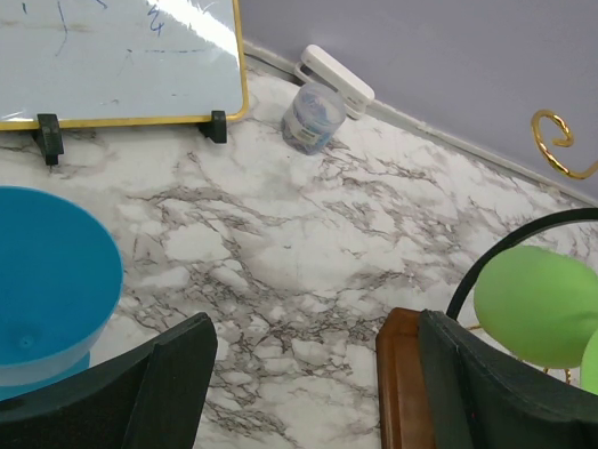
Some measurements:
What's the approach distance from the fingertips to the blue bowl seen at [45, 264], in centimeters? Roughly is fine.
7 cm in the pointing direction.
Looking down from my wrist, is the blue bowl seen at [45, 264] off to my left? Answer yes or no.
yes
